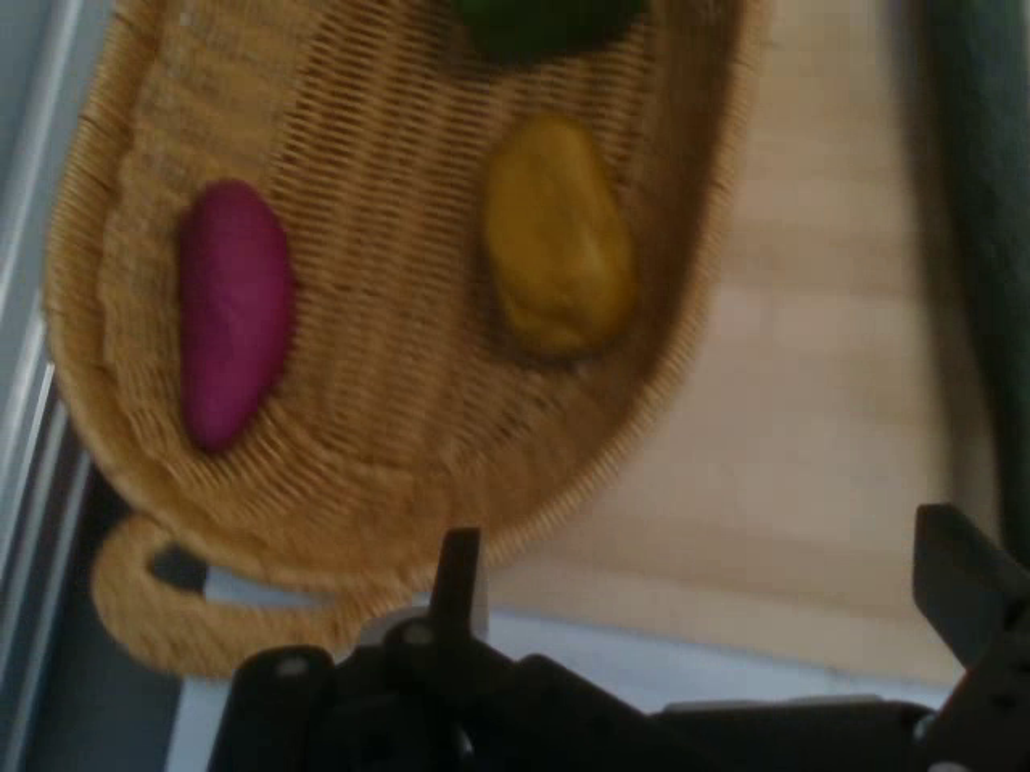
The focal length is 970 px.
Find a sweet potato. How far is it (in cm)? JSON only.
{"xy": [232, 311], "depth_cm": 39.9}
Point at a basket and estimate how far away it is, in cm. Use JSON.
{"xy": [388, 483], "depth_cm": 41.6}
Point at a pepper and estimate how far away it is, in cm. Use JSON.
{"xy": [539, 24], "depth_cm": 41.1}
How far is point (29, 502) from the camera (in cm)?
45.7
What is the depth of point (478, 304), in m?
0.42
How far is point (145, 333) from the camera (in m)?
0.42
